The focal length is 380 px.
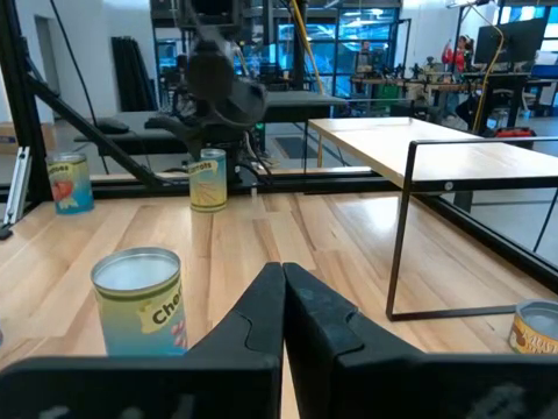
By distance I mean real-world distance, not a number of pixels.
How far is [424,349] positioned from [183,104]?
0.443 metres

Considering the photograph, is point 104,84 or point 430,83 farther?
point 104,84

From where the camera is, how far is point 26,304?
391mm

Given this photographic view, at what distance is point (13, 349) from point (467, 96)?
4.693 metres

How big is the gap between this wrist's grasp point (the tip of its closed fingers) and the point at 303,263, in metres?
0.389

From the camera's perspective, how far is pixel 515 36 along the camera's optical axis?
3887 mm

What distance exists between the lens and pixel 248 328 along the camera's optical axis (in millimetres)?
66

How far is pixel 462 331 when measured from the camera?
376 millimetres

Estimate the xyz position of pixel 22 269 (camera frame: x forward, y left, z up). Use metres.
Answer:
(0.459, 0.332, -0.078)

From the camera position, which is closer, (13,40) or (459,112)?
(13,40)

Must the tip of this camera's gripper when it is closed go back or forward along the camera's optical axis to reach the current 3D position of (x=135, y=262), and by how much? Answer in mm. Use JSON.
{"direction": "forward", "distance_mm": 184}

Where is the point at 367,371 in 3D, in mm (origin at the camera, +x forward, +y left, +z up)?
(50, -12, -21)

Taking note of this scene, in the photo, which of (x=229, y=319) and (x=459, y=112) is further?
(x=459, y=112)

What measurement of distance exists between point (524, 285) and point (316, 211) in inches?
12.62

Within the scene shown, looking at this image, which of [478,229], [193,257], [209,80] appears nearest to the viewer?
[209,80]

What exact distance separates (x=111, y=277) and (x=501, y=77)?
4572 millimetres

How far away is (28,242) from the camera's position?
0.530 m

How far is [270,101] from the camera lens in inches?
43.76

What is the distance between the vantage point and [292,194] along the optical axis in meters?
0.756

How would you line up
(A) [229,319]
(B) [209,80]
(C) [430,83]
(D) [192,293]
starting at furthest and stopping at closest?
(C) [430,83], (B) [209,80], (D) [192,293], (A) [229,319]

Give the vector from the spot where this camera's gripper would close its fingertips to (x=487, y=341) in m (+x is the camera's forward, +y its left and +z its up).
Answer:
(0.254, -0.192, -0.104)

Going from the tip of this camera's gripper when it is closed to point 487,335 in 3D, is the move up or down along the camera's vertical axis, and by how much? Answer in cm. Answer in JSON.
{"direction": "down", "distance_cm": 10.1}

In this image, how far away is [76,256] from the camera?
495 millimetres

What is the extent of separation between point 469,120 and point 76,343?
4.649 m

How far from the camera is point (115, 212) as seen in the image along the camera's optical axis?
65.0 cm

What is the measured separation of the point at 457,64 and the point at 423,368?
486.8cm

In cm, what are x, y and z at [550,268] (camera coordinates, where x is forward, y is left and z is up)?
(46.3, -31.7, -6.9)
